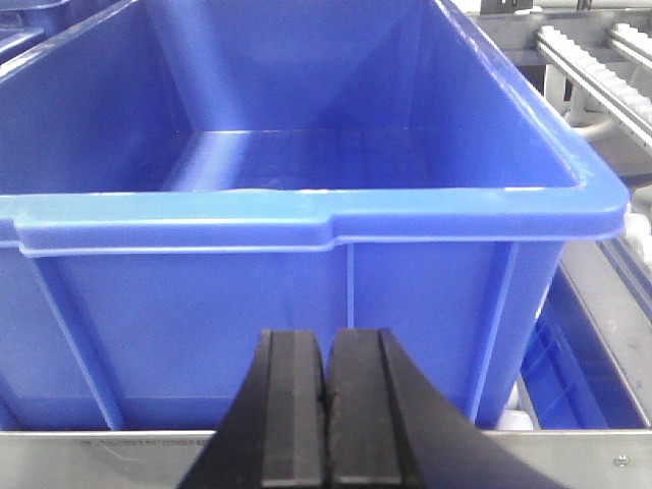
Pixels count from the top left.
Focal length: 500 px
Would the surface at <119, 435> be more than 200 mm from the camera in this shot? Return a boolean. true
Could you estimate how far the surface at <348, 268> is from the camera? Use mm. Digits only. 215
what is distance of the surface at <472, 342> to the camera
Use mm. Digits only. 253
